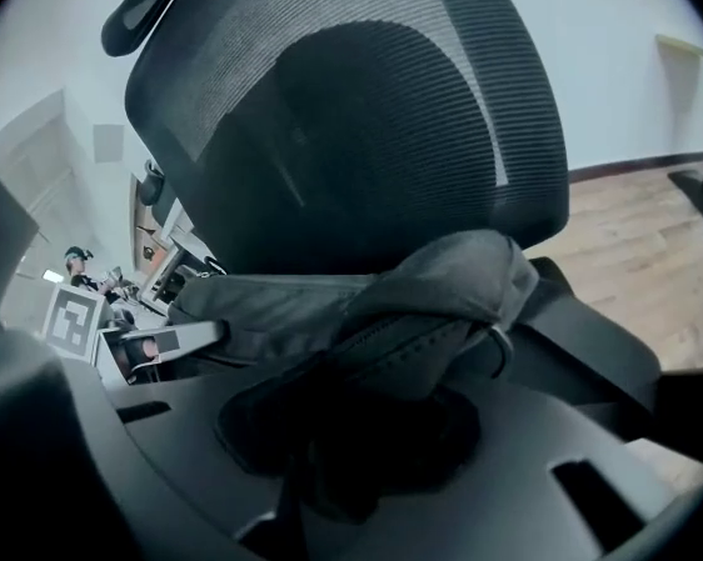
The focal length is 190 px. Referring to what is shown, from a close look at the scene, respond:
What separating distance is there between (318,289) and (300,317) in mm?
30

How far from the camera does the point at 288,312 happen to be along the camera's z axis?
0.167 m

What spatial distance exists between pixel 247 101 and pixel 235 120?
0.021 meters

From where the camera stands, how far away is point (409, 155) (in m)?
0.115

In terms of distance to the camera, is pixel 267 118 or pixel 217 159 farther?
pixel 217 159

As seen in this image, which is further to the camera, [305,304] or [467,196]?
[305,304]

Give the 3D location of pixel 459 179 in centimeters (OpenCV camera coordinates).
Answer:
(8.2, -7.4, 11.8)

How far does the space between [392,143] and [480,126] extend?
2.50 inches

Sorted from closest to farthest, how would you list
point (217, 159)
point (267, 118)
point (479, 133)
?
point (479, 133) < point (267, 118) < point (217, 159)

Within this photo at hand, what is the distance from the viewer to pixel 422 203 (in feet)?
0.454

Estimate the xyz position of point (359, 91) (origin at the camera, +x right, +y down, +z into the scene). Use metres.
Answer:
(0.006, -0.126, 0.091)

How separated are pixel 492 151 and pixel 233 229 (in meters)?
0.269

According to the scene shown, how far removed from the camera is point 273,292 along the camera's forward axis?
0.572 ft

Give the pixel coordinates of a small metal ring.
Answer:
(502, 344)

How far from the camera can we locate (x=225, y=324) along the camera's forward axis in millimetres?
172

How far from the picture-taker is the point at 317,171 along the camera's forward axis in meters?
0.139

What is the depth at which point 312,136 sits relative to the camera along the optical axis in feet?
0.391

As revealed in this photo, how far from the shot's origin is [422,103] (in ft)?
0.289
